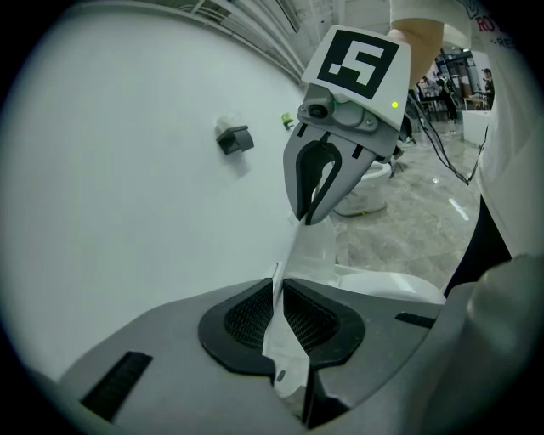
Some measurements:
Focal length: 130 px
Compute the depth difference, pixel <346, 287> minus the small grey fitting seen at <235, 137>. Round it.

-16 cm

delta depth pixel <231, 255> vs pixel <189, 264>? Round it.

16 cm

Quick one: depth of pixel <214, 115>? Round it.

55 cm

